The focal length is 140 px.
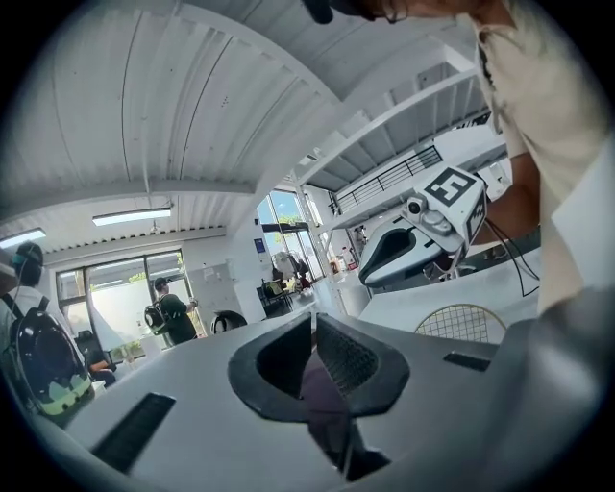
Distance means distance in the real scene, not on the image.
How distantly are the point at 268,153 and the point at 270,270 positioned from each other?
3343mm

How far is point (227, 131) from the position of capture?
50.58 inches

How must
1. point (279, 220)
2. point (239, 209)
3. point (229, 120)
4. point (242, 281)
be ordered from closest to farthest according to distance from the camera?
1. point (229, 120)
2. point (239, 209)
3. point (242, 281)
4. point (279, 220)

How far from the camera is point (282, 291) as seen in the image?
12.180ft

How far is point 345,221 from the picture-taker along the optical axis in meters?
0.927

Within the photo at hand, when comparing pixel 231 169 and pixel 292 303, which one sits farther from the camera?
pixel 292 303

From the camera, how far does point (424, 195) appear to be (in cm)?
17.0

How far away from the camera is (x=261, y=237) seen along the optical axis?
4559 mm

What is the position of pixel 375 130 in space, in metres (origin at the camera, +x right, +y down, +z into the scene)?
(0.392, -0.687, 0.699)

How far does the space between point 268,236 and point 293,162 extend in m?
3.337

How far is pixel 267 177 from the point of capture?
220.1 centimetres

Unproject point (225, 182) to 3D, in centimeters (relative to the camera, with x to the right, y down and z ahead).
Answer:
(-139.7, -102.2, 208.9)

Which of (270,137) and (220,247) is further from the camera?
(220,247)

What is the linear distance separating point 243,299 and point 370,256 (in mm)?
3718

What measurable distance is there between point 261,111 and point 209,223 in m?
2.978

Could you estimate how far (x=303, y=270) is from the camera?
507.9 cm

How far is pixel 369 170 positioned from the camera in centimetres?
128.5
